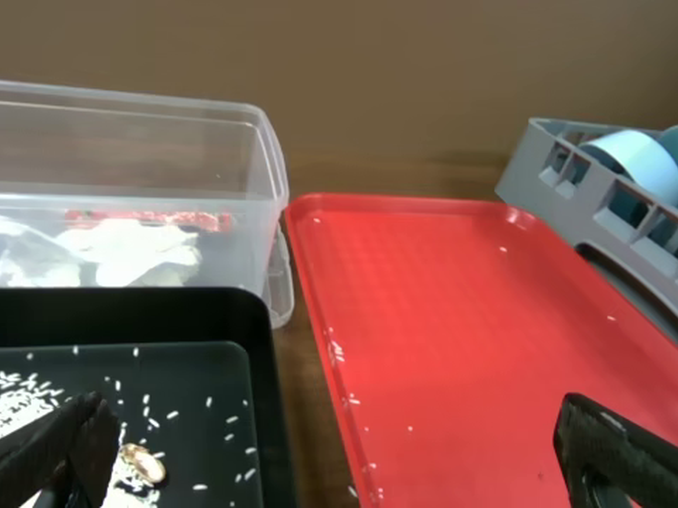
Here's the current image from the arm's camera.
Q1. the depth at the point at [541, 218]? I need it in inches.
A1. 20.8 in

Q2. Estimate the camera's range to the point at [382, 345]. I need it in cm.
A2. 33.8 cm

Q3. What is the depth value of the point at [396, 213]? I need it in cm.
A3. 50.4 cm

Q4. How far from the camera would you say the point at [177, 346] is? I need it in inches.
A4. 11.9 in

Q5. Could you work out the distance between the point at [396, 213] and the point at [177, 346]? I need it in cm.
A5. 28.4 cm

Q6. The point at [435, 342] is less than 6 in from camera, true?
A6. No

